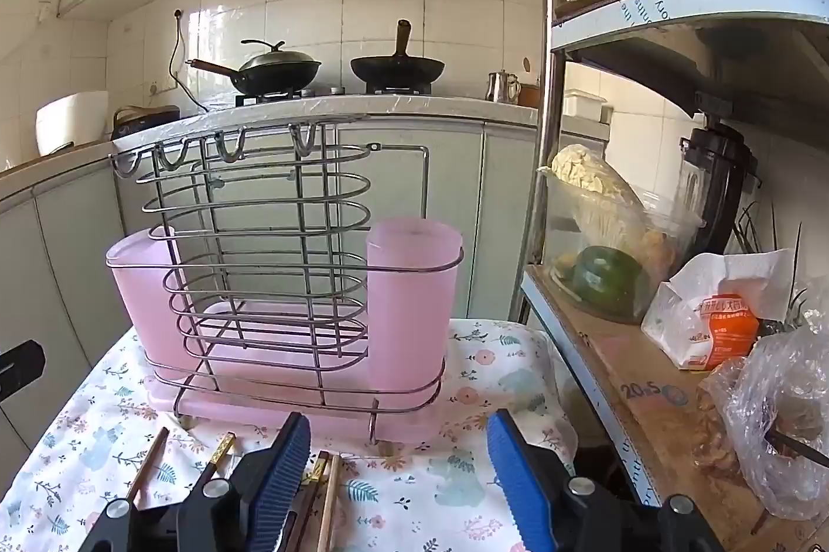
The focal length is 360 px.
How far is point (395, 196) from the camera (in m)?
0.939
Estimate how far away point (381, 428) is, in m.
0.259
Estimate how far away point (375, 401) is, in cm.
27.1
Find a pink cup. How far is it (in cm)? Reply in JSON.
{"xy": [409, 305], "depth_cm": 21.6}
